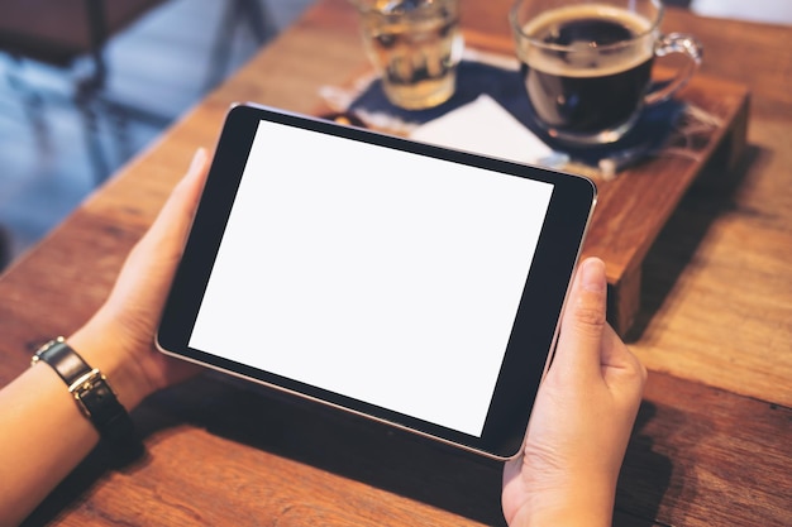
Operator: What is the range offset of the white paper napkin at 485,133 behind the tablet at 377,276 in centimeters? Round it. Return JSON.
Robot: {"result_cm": 12}
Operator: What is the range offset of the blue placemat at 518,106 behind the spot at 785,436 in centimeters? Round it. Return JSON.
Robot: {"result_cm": 15}
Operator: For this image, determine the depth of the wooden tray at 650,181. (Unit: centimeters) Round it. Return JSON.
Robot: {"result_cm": 75}
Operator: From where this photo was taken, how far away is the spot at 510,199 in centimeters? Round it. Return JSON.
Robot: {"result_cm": 65}
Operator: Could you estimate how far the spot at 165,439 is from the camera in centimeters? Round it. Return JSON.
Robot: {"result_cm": 71}
